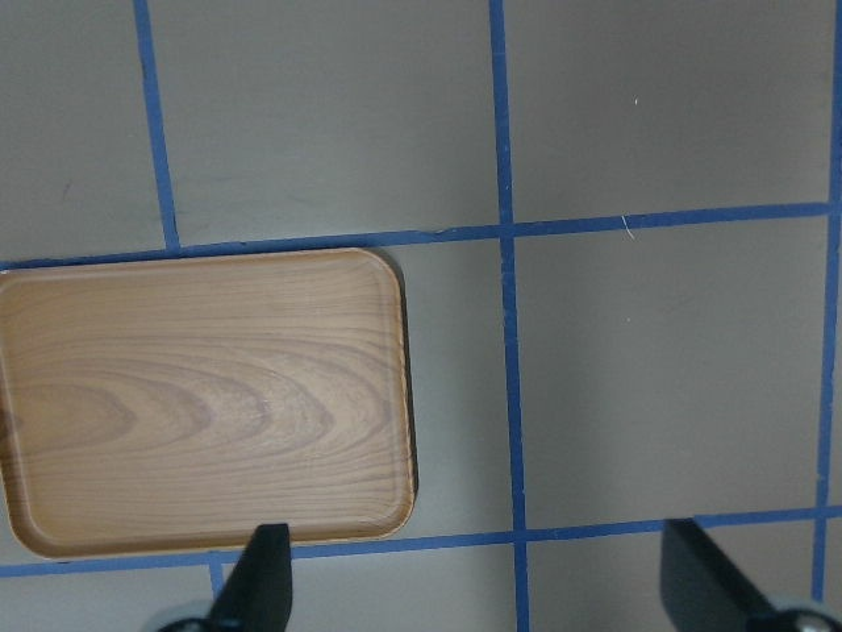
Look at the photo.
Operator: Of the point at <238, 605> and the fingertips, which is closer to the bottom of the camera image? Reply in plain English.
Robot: The point at <238, 605> is nearer the bottom of the camera image than the fingertips.
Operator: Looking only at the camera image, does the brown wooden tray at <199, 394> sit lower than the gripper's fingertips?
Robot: No.
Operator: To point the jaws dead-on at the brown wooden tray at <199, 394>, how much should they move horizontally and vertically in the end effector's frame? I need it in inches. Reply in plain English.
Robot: To center the brown wooden tray at <199, 394> on the tool axis, the gripper moves 7.3 in left and 1.3 in down.
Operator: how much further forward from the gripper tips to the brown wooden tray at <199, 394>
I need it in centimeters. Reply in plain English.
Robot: The fingertips would draw even with the brown wooden tray at <199, 394> after a forward move of 29.6 cm.
